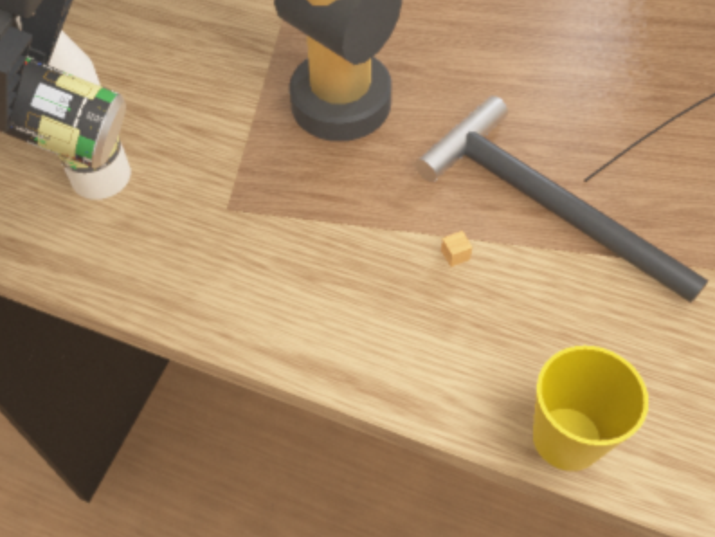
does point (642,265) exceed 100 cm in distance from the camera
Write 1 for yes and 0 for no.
0
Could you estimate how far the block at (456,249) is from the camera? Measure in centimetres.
About 76.5 cm
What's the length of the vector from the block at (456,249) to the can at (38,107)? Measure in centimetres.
About 38.3 cm
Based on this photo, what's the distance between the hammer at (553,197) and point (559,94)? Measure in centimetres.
About 15.5 cm
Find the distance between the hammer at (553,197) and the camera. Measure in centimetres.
About 79.2 cm
